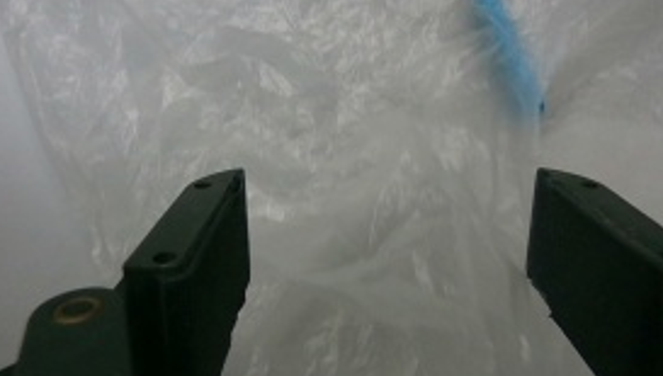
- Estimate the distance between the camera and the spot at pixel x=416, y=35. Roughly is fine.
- 7 inches
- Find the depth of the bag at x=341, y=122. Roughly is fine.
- 6 inches
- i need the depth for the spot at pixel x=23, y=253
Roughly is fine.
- 6 inches
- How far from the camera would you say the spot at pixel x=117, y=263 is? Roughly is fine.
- 6 inches
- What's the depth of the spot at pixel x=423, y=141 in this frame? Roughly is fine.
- 6 inches
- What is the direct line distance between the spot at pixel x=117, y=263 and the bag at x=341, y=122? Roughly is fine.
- 3 inches
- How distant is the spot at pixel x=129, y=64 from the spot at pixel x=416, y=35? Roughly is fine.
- 4 inches
